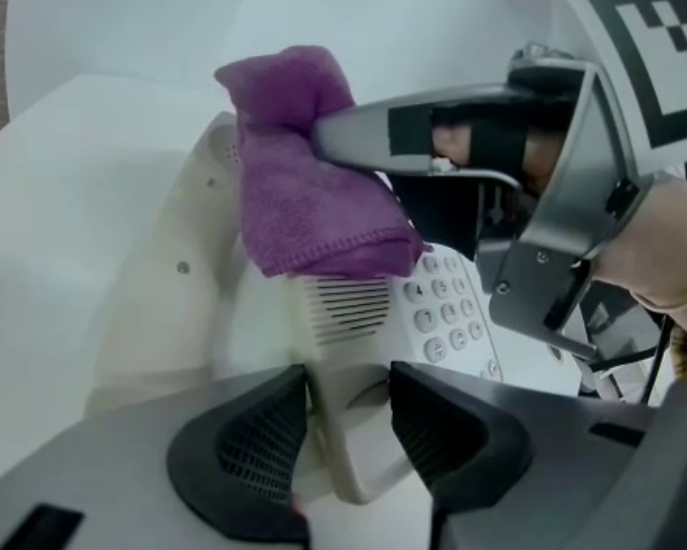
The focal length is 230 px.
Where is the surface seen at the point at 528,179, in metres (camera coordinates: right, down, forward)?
(0.075, -0.037, 0.075)

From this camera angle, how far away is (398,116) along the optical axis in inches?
3.04

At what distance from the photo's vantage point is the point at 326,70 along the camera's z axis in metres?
0.092

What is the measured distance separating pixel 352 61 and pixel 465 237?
58.4 cm

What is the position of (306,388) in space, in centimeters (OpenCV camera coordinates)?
(-1.7, 5.1, 10.0)

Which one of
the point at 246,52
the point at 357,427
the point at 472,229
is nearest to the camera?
the point at 357,427

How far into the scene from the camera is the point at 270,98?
9.3 cm

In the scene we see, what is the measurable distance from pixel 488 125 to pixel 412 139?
30mm

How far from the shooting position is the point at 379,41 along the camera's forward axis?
40.4 cm

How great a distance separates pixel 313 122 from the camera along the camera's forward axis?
0.106m

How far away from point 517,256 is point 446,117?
64 millimetres

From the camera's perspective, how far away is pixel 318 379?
0.320 ft

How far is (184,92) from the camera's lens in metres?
0.253

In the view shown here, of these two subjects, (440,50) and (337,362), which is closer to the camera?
(337,362)

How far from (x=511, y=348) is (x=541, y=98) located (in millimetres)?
295

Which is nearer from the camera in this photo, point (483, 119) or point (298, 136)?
point (483, 119)

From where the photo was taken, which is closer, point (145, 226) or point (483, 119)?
point (483, 119)

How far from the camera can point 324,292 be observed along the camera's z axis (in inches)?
4.56

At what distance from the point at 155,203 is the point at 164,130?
12.4cm

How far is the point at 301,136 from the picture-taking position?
11.0 centimetres

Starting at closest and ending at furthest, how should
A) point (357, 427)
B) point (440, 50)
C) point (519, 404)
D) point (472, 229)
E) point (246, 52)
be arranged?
point (519, 404) < point (357, 427) < point (472, 229) < point (246, 52) < point (440, 50)

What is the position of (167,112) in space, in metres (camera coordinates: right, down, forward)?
(-0.219, -0.192, 0.209)

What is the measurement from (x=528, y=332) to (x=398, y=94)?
69.9 cm
